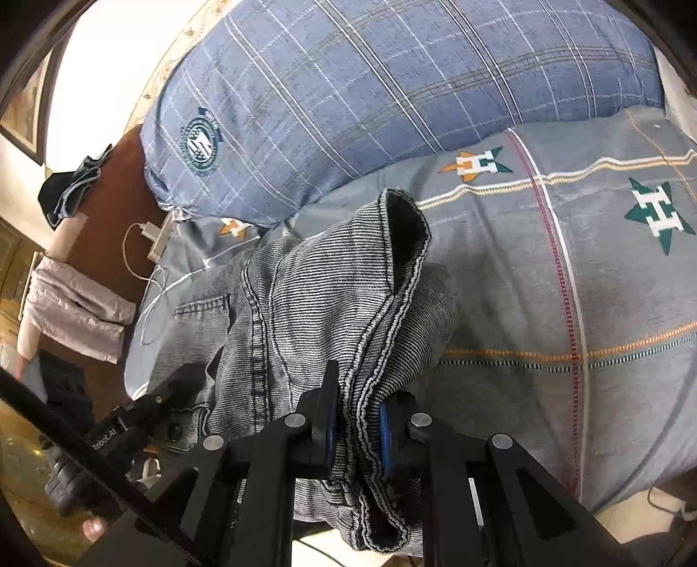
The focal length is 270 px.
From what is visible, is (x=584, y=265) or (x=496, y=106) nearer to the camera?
(x=584, y=265)

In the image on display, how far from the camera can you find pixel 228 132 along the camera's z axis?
41.8 cm

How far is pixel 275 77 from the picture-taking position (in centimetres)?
32.8

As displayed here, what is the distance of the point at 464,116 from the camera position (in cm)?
32.1

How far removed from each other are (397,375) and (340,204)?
39.4 centimetres

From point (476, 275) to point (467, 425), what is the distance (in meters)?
0.145

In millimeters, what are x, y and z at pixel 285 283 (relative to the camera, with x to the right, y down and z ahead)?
(-39, -9, 150)

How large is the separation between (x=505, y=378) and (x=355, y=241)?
7.04 inches

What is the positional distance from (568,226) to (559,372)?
149 millimetres

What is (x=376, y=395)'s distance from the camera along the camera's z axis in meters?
0.095

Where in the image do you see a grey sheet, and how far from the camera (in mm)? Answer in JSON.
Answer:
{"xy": [544, 305], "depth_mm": 200}

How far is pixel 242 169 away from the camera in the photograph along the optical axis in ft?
1.564

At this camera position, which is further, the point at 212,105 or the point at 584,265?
the point at 212,105

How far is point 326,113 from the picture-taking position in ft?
1.203

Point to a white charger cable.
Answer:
(123, 252)

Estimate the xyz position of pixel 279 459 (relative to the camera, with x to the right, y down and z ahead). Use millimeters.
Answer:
(-20, 42, 60)

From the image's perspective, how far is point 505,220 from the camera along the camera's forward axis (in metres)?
0.251

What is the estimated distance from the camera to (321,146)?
0.414 m

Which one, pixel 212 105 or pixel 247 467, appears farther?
pixel 212 105

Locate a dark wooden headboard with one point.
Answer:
(117, 196)
